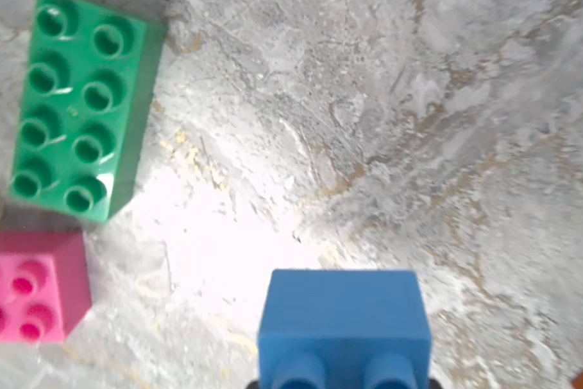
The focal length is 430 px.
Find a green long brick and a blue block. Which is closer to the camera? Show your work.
Green long brick: pixel (93, 54), depth ≈ 13.1 cm
Blue block: pixel (346, 327), depth ≈ 7.7 cm
Compare the depths: 7.7 < 13.1
Answer: blue block
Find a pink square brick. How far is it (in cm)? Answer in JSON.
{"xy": [25, 290], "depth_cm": 14.5}
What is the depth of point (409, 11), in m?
0.154
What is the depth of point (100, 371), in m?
0.176
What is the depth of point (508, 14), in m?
0.157
